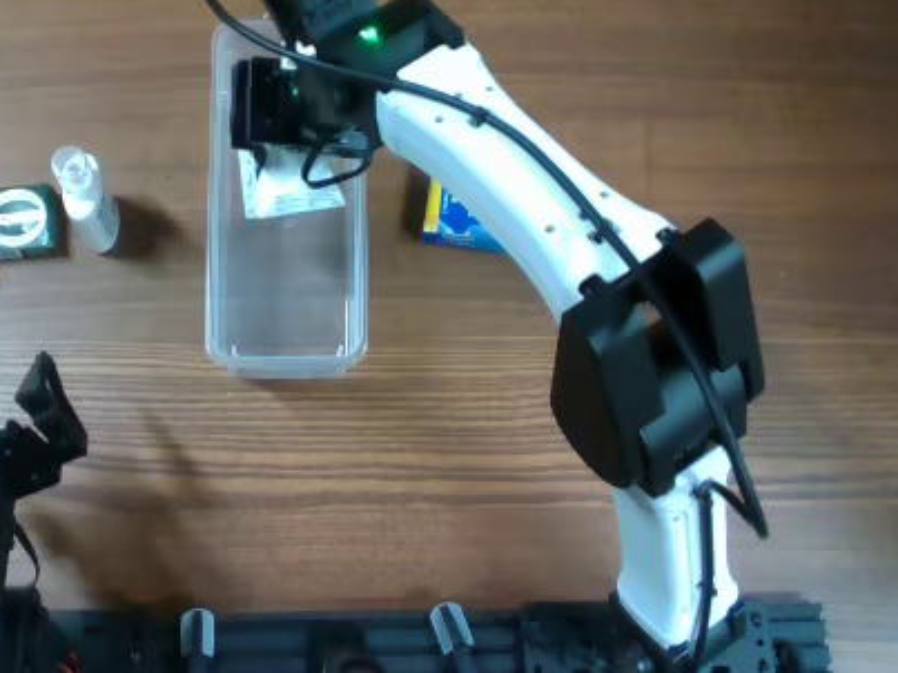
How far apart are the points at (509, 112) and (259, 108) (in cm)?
25.3
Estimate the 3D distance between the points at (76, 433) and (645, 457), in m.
0.404
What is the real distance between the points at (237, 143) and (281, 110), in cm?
4.5
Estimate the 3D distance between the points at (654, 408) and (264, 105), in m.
0.379
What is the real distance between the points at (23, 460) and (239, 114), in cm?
29.8
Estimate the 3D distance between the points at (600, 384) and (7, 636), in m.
0.391
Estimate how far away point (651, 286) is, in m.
0.515
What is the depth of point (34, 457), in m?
0.714
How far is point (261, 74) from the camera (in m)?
0.758
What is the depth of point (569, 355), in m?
0.494
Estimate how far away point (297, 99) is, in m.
0.725
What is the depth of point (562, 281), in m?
0.495
